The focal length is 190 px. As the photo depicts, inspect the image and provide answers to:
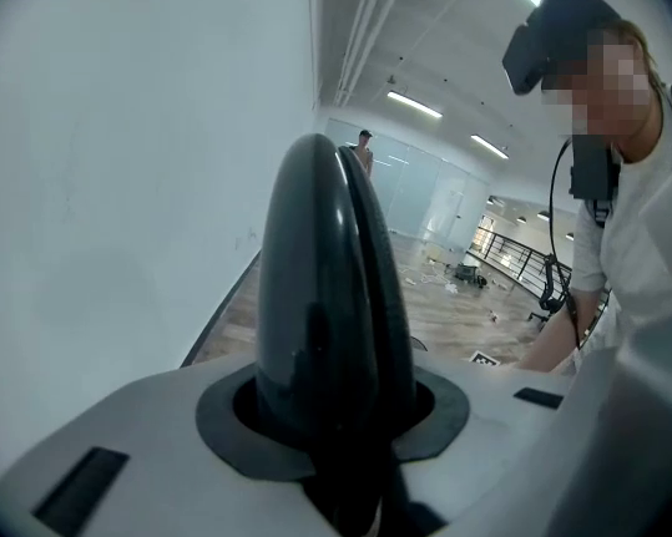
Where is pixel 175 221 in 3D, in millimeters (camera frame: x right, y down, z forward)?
(-472, -130, 435)

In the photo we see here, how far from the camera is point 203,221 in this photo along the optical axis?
60.3 cm

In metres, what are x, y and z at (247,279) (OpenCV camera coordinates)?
(-0.670, 0.093, 1.346)

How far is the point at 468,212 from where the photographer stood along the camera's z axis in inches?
151.83

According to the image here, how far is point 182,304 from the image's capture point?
1.897 feet

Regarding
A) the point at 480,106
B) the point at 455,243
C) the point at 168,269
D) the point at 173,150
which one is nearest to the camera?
the point at 173,150

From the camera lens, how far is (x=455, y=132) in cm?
298.8

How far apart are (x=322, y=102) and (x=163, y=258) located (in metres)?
4.01

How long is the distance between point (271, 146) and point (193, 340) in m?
1.26

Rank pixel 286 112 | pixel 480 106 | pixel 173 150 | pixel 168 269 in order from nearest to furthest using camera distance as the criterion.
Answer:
pixel 173 150 < pixel 168 269 < pixel 286 112 < pixel 480 106

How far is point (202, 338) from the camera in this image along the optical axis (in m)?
0.79

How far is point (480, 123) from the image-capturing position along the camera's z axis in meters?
2.64

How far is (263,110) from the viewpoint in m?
0.74

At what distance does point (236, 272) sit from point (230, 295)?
15.8cm

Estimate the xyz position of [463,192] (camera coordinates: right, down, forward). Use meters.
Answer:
(2.936, -1.681, 3.649)

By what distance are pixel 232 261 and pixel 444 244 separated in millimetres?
4602

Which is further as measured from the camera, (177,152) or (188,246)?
(188,246)

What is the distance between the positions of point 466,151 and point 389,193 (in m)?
2.04

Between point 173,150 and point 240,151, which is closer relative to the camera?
point 173,150

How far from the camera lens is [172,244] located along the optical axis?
453mm

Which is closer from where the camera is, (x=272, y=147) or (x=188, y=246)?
(x=188, y=246)

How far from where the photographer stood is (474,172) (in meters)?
3.41

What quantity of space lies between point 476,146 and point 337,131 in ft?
10.15
